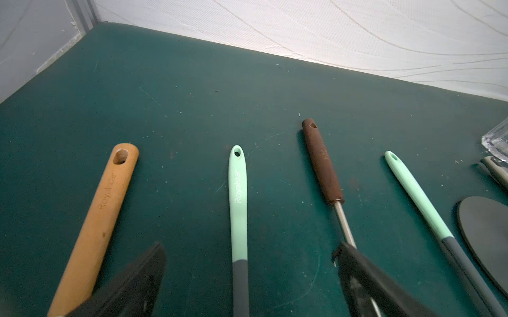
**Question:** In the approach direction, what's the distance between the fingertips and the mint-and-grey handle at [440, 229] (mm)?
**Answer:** Close to 69 millimeters.

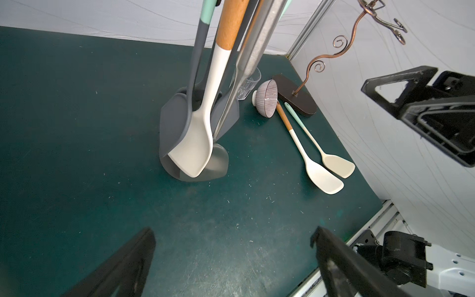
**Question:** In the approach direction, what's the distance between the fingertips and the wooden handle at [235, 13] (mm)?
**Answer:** Close to 102 millimeters.

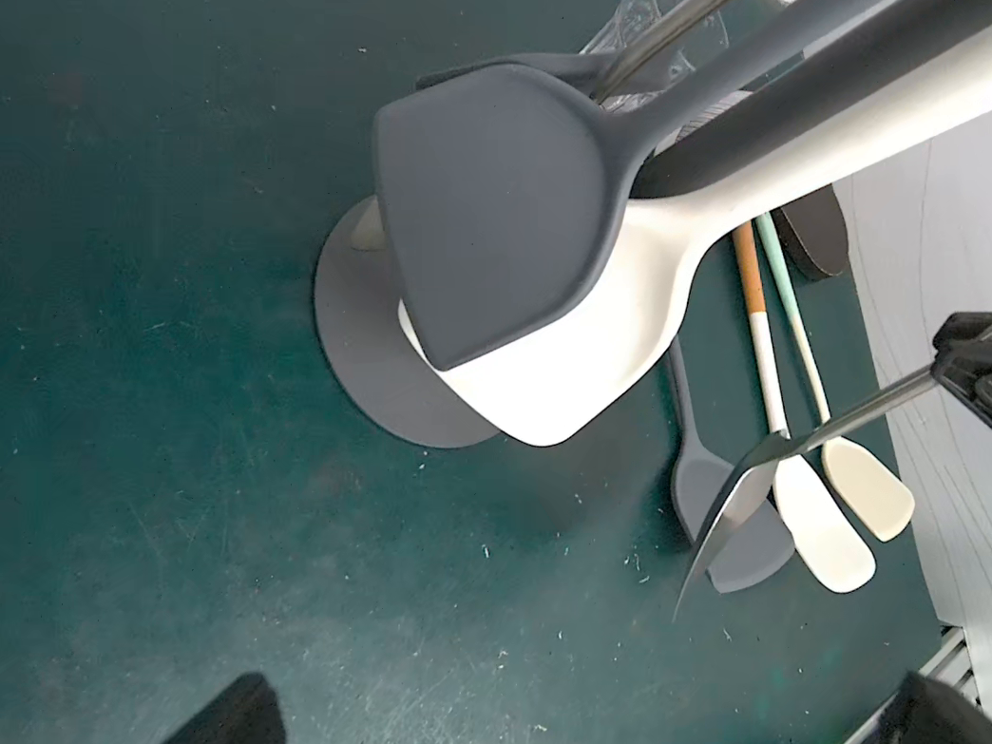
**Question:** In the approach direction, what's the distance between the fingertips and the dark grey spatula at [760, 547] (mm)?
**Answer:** Close to 272 millimeters.

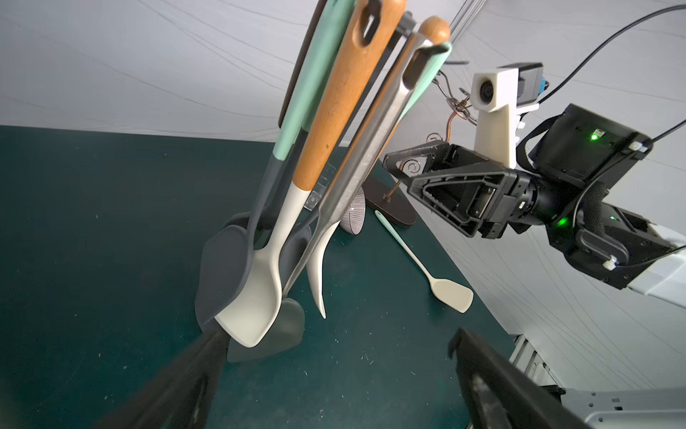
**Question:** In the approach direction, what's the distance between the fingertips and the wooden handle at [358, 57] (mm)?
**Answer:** Close to 77 millimeters.

